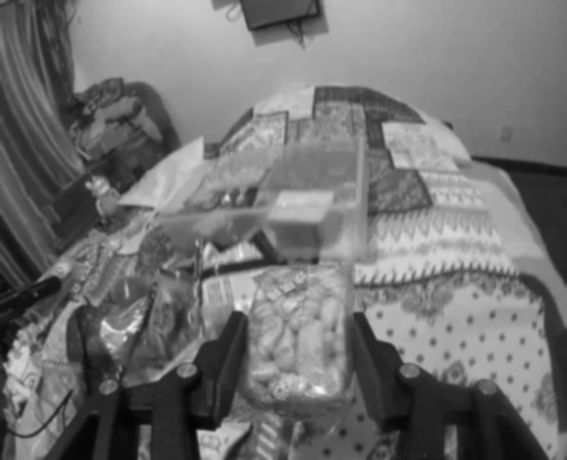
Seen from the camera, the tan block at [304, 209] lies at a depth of 0.26m.
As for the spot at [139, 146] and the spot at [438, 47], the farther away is the spot at [139, 146].
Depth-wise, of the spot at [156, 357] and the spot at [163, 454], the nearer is the spot at [163, 454].
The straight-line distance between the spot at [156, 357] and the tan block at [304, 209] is 0.20m.
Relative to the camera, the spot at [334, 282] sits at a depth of 0.12m.
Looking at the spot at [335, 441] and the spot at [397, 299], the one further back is the spot at [397, 299].
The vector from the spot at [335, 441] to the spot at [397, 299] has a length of 0.13m.
